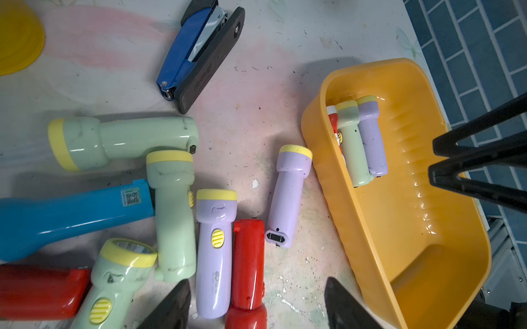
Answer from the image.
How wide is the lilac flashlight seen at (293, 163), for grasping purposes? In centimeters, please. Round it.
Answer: Roughly 3 centimeters
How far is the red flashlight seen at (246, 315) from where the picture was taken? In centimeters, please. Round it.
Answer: Roughly 19 centimeters
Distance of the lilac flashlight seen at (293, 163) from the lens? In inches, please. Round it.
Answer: Roughly 9 inches
